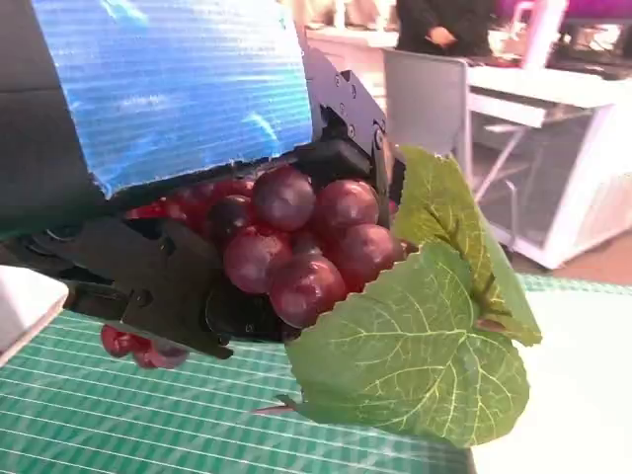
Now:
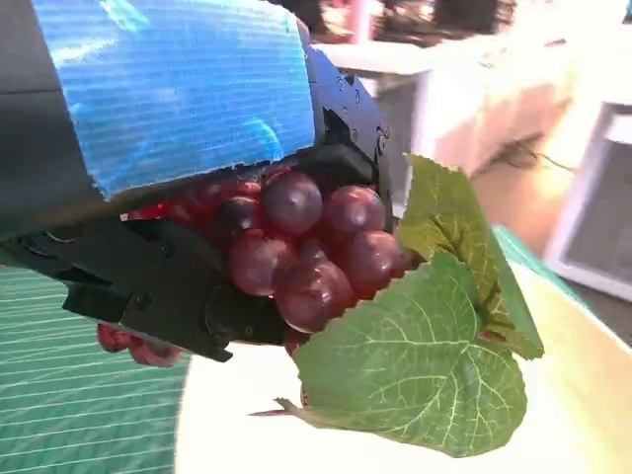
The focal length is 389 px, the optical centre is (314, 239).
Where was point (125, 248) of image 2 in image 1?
on the gripper
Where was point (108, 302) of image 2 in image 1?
on the gripper
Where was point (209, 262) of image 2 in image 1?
on the gripper
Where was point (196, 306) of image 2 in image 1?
on the gripper
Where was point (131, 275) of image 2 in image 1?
on the gripper
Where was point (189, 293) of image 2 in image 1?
on the gripper
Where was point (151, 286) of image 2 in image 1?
on the gripper
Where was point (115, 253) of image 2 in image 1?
on the gripper
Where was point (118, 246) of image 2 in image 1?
on the gripper
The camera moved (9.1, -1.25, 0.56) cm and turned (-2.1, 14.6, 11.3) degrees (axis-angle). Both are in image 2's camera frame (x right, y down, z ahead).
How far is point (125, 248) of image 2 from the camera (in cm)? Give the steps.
Same point in image 1: it moves with the camera, so can't triangulate
Depth ≈ 7.5 cm
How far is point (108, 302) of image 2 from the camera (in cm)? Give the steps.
Same point in image 1: it moves with the camera, so can't triangulate
Depth ≈ 7.8 cm
